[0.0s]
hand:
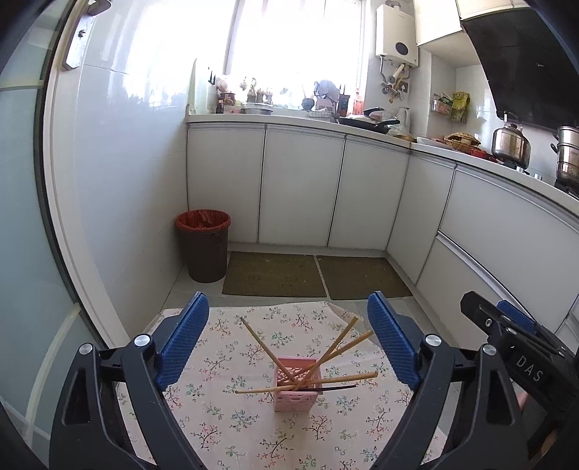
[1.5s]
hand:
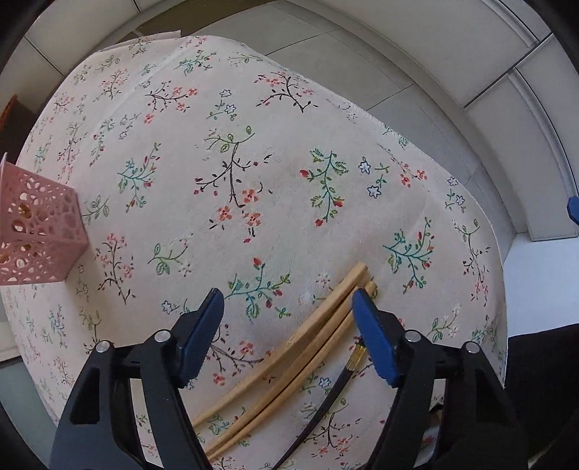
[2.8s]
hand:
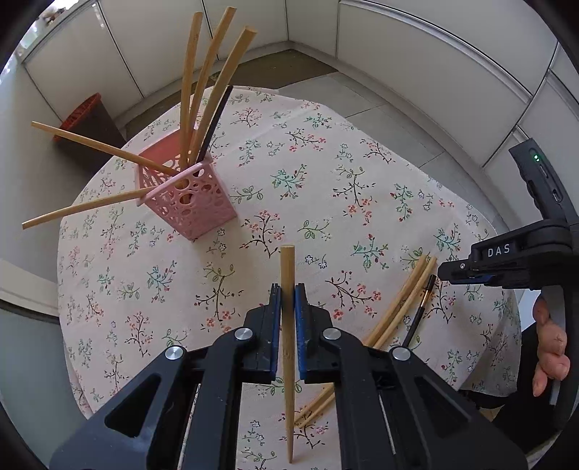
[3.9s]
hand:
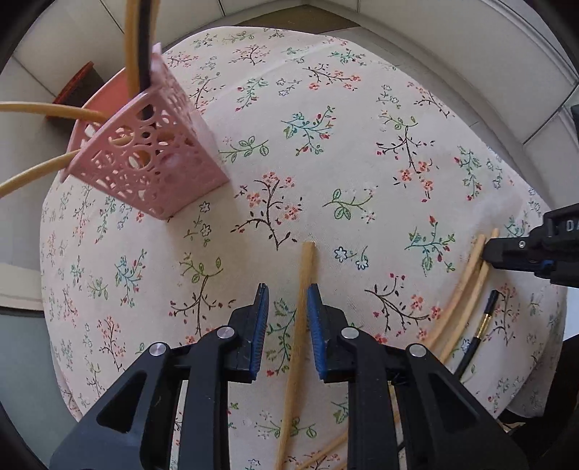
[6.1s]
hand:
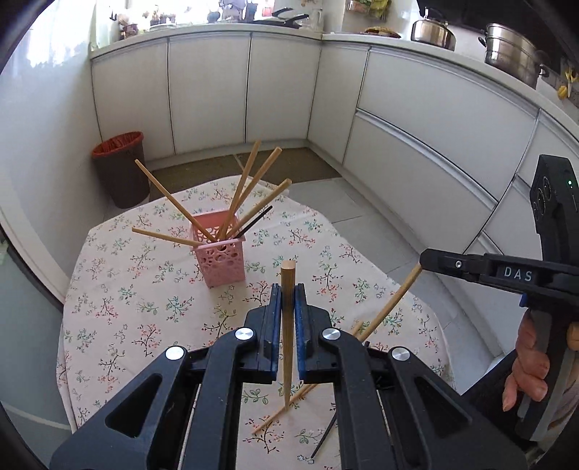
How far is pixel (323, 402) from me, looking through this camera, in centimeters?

around 23.9 cm

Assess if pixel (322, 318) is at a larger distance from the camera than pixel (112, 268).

no

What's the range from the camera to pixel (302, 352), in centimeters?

around 7.3 cm

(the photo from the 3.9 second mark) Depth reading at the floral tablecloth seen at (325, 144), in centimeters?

around 16.0 cm

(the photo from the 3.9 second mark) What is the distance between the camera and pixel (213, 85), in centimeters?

around 19.8 cm

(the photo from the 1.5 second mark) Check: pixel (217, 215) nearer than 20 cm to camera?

yes

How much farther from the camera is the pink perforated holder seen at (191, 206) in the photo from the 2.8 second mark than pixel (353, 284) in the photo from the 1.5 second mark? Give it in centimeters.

6.2 cm

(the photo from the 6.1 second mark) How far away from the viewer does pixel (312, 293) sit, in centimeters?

around 36.7 cm

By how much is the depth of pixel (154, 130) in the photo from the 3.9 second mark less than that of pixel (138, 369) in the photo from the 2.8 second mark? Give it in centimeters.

10.2 cm

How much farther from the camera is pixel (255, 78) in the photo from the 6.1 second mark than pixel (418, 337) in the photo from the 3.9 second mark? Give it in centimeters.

80.9 cm

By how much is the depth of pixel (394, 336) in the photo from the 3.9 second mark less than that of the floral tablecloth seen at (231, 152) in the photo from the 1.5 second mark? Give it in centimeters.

2.2 cm

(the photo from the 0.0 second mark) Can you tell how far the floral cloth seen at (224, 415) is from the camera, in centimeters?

around 29.8 cm

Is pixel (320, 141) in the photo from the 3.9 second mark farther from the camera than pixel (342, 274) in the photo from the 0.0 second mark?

no

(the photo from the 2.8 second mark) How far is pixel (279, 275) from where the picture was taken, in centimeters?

around 22.9 cm

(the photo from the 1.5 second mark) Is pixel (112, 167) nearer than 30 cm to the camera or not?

yes

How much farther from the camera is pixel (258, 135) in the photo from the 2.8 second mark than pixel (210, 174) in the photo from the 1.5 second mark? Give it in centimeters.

16.6 cm

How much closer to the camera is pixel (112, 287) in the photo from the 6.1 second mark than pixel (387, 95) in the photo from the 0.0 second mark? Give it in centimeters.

106.7 cm

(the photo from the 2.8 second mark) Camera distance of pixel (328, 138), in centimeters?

around 29.9 cm

